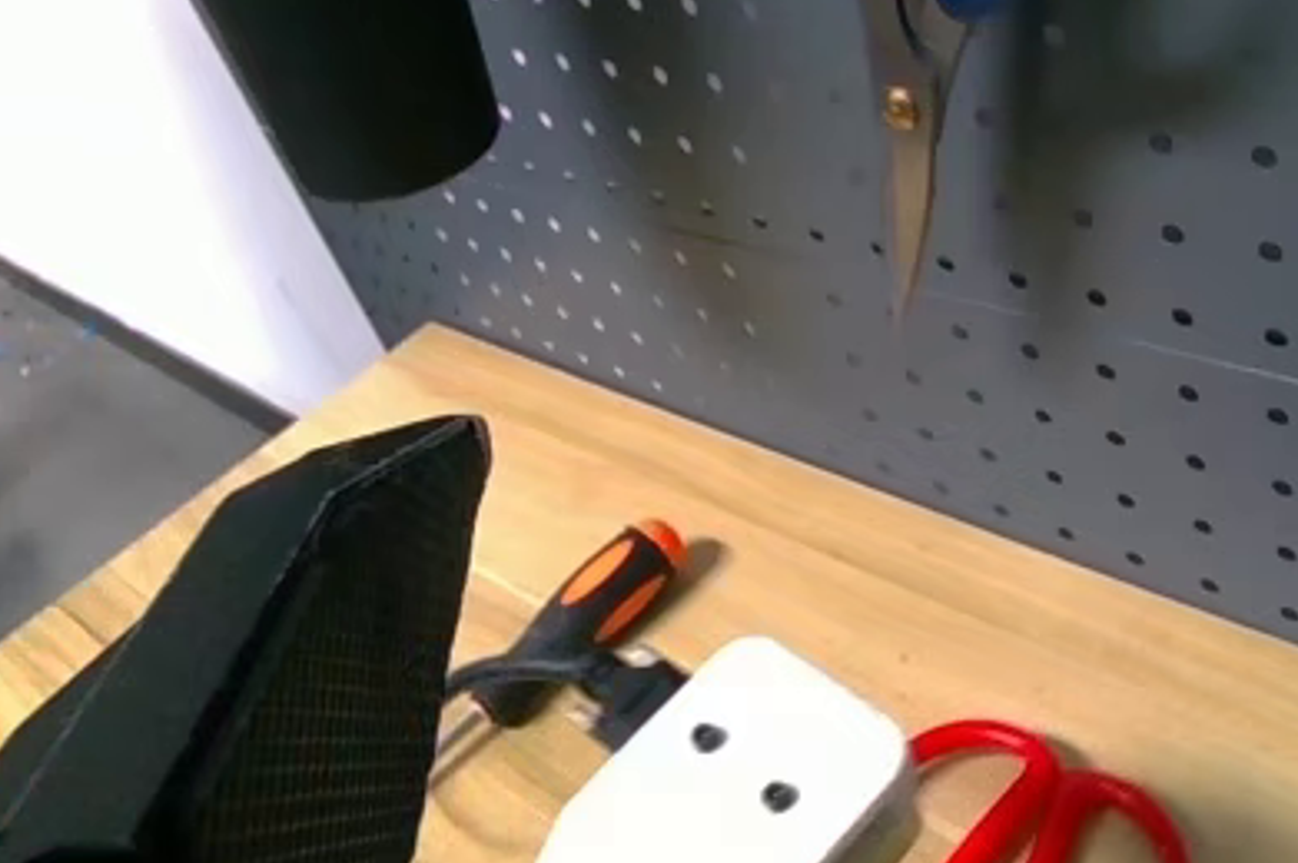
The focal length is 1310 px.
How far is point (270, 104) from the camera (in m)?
0.372
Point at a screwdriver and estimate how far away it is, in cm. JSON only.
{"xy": [632, 569], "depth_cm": 44.1}
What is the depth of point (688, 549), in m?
0.465
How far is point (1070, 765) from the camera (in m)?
0.353
